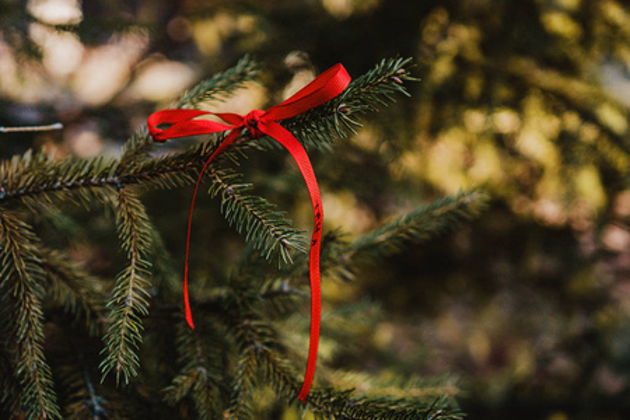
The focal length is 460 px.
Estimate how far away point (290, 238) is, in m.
0.221
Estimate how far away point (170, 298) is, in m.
0.306
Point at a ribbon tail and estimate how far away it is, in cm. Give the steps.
Location: (314, 242)
Edges: (280, 125), (305, 399)
Span in the image = sqrt((305 - 280)^2 + (399 - 125)^2) = 275 px
True span ≈ 13.6 cm
Distance = focal length * true span / span in the image = 460 * 13.6 / 275 = 22.7 cm
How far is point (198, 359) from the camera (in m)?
0.273
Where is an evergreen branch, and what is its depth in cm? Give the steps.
Location: (128, 290)
Edges: (118, 382), (135, 196)
Span in the image = sqrt((135 - 118)^2 + (382 - 196)^2) = 187 px
True span ≈ 9.6 cm
Distance = focal length * true span / span in the image = 460 * 9.6 / 187 = 23.6 cm
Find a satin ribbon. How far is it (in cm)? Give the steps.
Location: (294, 149)
Edges: (252, 112), (305, 401)
Span in the image = sqrt((305 - 252)^2 + (401 - 112)^2) = 294 px
True span ≈ 14.6 cm
Distance = focal length * true span / span in the image = 460 * 14.6 / 294 = 22.8 cm
